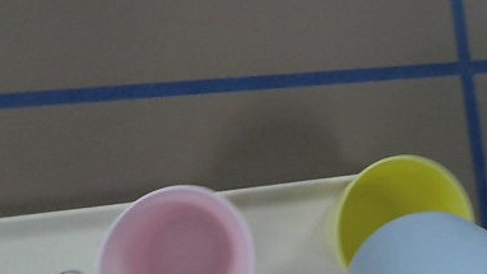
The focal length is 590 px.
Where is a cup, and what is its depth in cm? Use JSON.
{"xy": [177, 256], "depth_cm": 34.6}
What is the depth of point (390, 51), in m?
0.404
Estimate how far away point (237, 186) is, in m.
0.368
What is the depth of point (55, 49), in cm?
37.6
